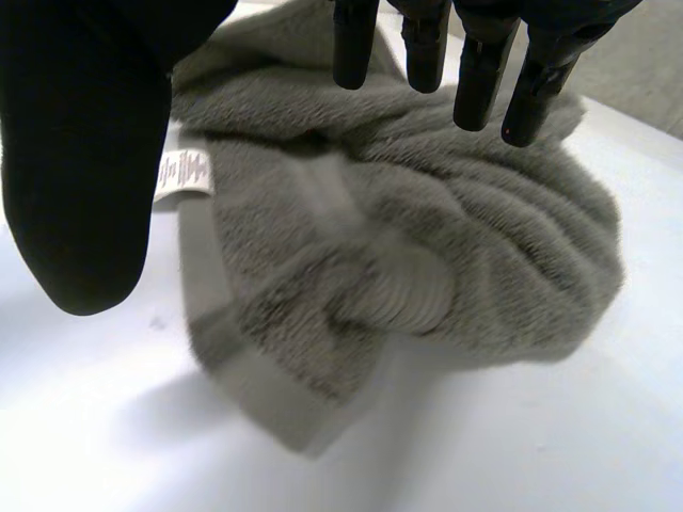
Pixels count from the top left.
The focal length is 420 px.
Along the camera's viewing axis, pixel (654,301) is 28 cm out.
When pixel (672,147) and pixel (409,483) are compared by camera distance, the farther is pixel (672,147).
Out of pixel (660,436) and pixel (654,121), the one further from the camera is pixel (654,121).
